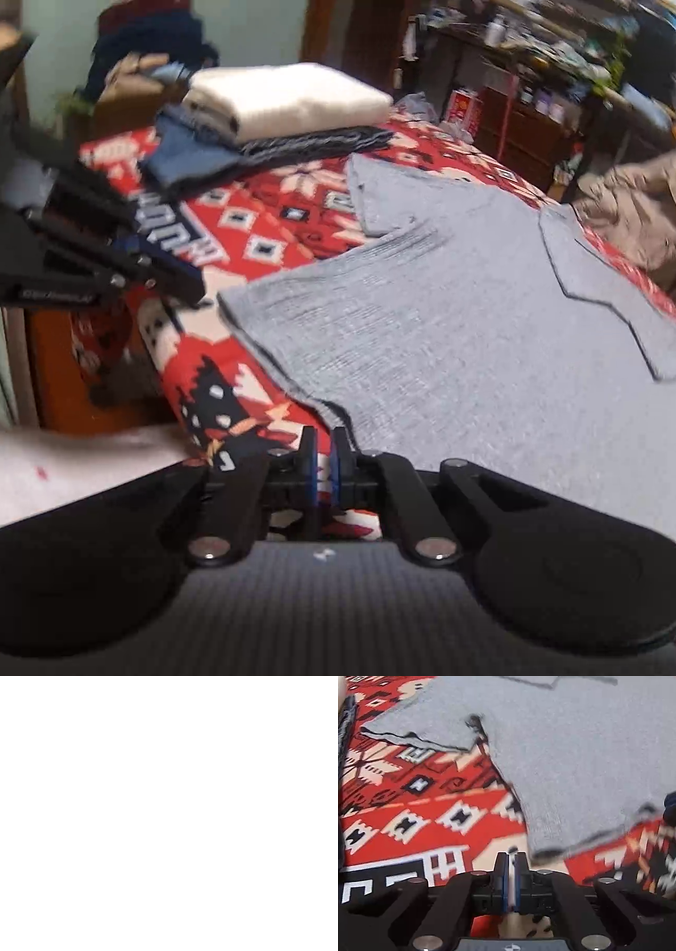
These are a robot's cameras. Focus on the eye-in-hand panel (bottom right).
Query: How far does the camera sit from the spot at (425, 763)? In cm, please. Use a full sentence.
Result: The photo places the spot at (425, 763) at a depth of 27.0 cm.
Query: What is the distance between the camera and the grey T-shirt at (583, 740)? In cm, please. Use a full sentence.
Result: The depth of the grey T-shirt at (583, 740) is 29.0 cm.
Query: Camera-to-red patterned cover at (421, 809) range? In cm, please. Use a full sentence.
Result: The camera is separated from the red patterned cover at (421, 809) by 22.6 cm.
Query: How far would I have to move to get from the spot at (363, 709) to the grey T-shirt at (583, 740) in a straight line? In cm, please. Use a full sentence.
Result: The actual distance between the spot at (363, 709) and the grey T-shirt at (583, 740) is close to 31.7 cm.
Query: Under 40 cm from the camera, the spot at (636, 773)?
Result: Yep.
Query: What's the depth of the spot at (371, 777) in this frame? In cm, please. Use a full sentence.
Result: The camera's distance to the spot at (371, 777) comes out to 25.5 cm.
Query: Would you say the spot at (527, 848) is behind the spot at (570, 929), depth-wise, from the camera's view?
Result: Yep.
